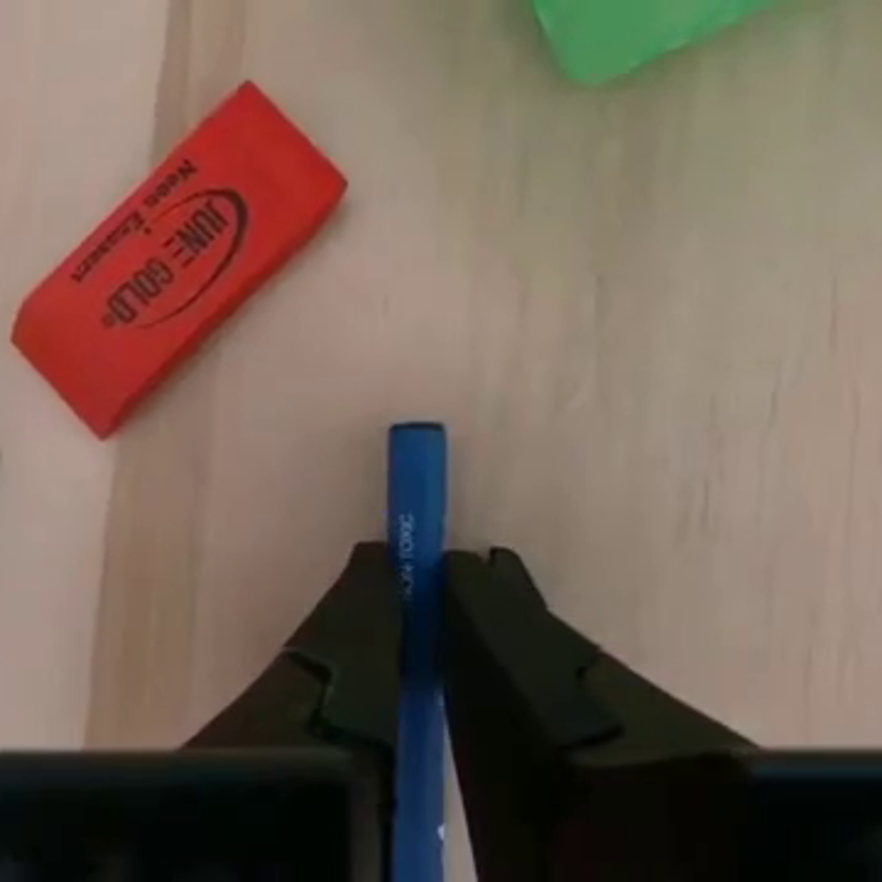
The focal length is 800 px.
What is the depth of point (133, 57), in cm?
9.3
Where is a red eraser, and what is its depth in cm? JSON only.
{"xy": [180, 253], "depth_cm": 9.3}
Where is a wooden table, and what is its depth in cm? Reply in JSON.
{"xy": [797, 493], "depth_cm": 9.0}
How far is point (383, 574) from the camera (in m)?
0.092
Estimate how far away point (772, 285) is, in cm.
9.0
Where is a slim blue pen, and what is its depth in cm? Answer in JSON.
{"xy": [417, 525], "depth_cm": 9.2}
